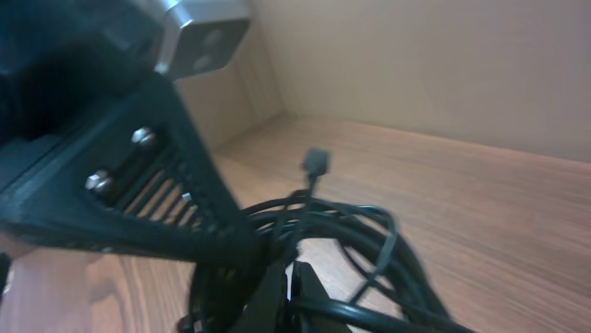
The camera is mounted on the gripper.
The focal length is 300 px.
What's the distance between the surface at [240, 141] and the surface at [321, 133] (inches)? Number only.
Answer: 10.0
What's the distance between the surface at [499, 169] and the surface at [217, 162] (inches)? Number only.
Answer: 24.4
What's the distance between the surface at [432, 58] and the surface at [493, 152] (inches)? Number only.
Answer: 7.6
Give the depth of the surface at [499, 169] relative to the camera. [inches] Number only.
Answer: 18.2
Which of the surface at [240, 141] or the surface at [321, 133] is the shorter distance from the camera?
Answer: surface at [321, 133]
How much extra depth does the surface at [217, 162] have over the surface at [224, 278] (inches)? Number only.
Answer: 26.7
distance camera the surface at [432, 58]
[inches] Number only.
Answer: 20.9
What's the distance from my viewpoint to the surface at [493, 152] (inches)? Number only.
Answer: 19.6
